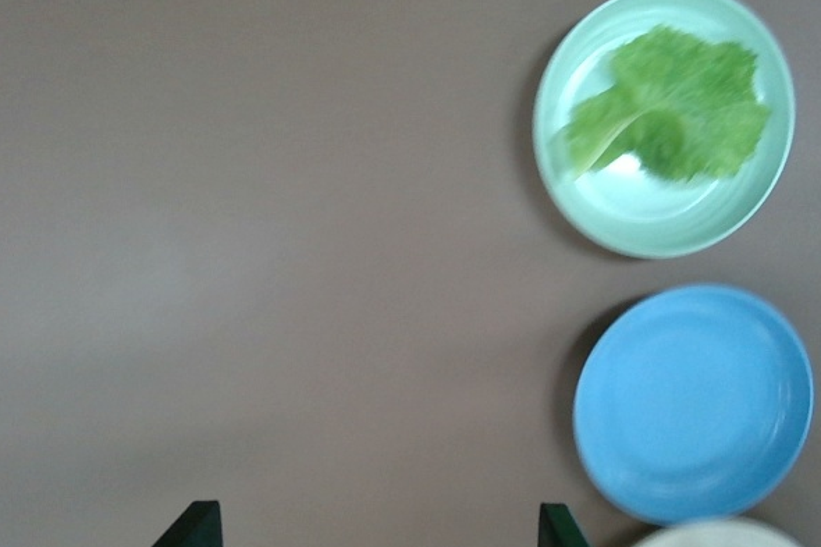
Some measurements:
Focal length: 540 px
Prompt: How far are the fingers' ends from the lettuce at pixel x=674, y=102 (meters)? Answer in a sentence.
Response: From the end effector fingertips to the lettuce at pixel x=674, y=102 it is 0.395 m.

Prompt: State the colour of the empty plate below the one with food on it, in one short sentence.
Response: The empty plate is blue.

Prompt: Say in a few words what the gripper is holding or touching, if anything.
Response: Nothing; it's empty.

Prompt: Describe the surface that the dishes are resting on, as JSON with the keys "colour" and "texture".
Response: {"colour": "greyish brown", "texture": "smooth"}

